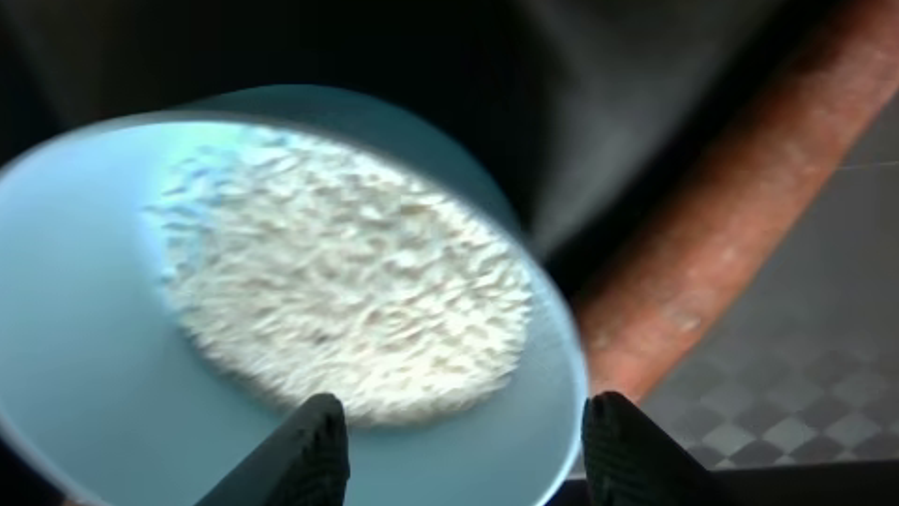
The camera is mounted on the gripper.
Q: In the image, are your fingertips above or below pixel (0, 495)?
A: In the image, the fingertips are above pixel (0, 495).
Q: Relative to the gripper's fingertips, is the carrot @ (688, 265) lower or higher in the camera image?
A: The carrot @ (688, 265) is higher in the camera image.
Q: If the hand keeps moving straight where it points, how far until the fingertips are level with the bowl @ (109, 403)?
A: 3.7 centimeters.
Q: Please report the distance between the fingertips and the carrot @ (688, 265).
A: roughly 5.9 centimeters
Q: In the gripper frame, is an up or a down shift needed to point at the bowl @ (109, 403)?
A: Move down.
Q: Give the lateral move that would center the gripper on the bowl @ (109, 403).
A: My estimate is 8.3 centimeters left.
